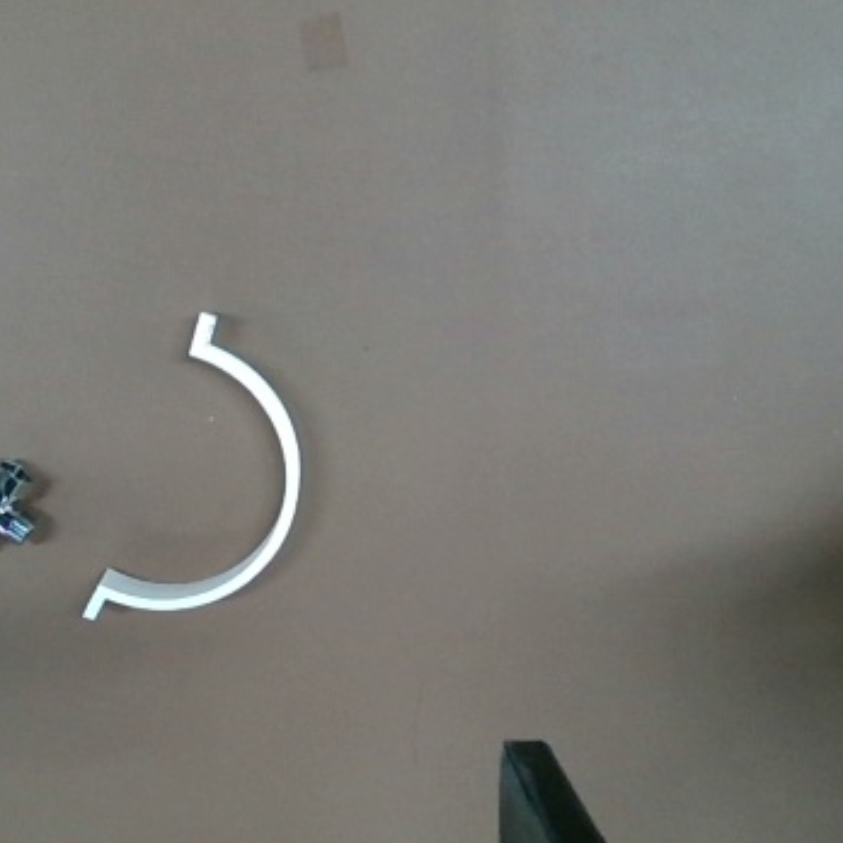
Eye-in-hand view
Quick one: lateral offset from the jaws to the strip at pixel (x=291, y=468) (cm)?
1.2 to the right
